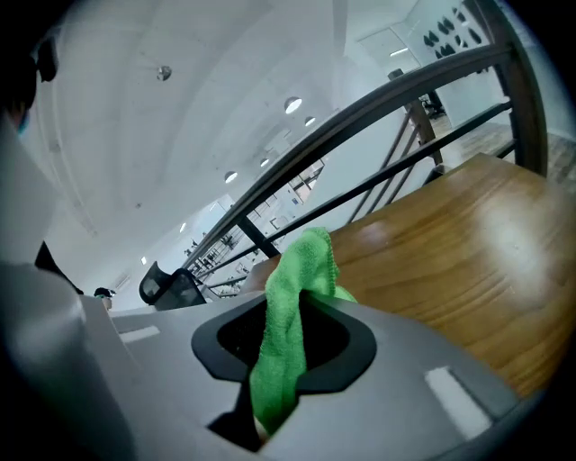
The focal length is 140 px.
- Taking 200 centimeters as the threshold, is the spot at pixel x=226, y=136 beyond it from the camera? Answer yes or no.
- yes
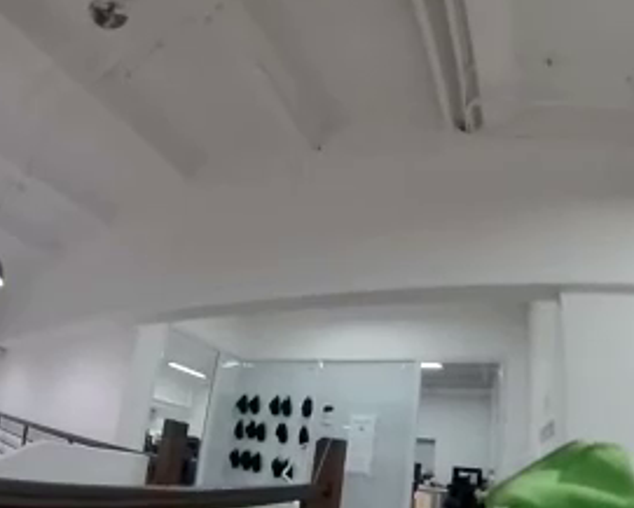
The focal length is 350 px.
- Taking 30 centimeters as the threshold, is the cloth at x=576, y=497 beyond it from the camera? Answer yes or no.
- no
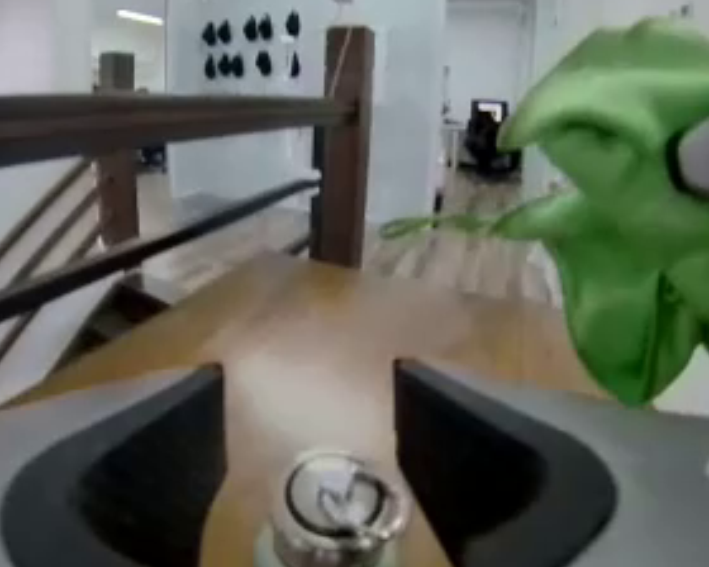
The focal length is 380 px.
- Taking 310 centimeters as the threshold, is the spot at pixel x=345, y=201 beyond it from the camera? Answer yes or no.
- no
